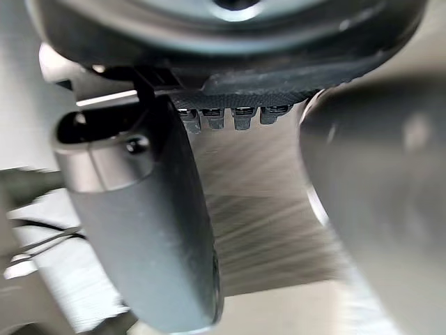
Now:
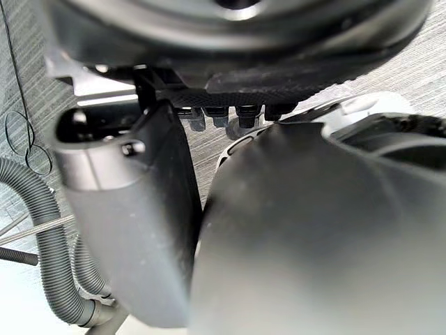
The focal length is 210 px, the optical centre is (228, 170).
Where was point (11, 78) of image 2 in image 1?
hidden
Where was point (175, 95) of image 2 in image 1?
on the gripper
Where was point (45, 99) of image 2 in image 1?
hidden
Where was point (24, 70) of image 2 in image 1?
hidden
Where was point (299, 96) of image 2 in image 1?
on the gripper
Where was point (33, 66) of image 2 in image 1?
hidden
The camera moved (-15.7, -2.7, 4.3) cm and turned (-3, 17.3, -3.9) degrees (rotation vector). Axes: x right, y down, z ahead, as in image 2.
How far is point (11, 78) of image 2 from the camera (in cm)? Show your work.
Same point in image 1: hidden, so can't triangulate
Estimated depth ~ 80.6 cm
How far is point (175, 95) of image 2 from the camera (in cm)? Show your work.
Same point in image 1: it moves with the camera, so can't triangulate
Estimated depth ~ 7.6 cm
